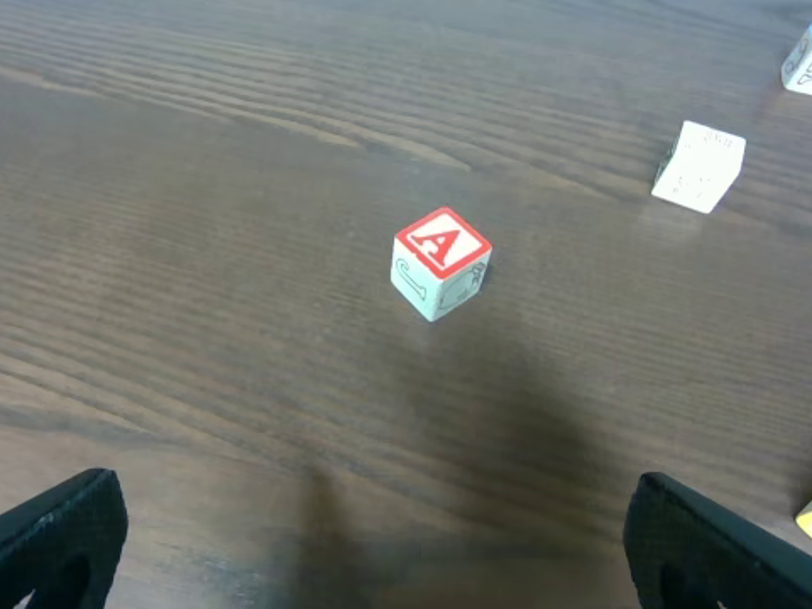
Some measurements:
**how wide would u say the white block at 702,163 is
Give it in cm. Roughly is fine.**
3

